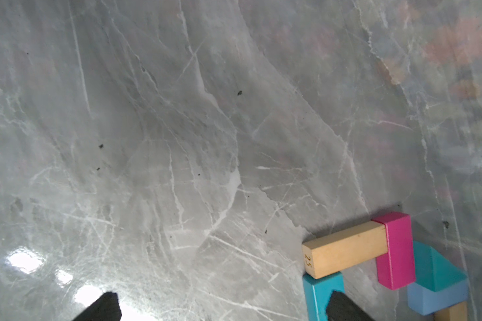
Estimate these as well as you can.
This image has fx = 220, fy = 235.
If a laser dot intended for the teal block seen at (320, 288) fell on the magenta block seen at (394, 263), would the dot be off to the left or right of where it should be?
right
Viewed from the camera, which direction does the magenta block seen at (394, 263) move if it trades places with the teal block seen at (320, 288): right or left?
left
What sign is the long tan block seen at (341, 249)'s horizontal offset from centre if rightward counts as positive, negative or positive?
positive
